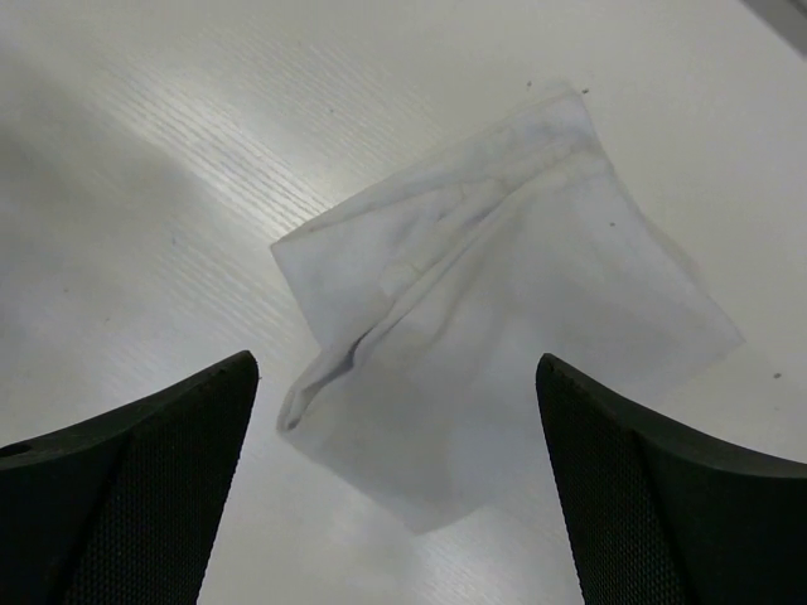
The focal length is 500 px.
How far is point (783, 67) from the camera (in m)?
0.266
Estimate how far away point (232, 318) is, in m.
0.268
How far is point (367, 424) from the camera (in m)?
0.280
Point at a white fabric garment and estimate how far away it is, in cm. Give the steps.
Position in the image: (506, 252)
Edges: (284, 433), (638, 212)
Span in the image = √((638 − 284)² + (433 − 212)²) = 417 px
Real span ≈ 23.3 cm
Distance from the camera = focal length × real span ÷ span in the image = 500 × 23.3 ÷ 417 = 27.9 cm
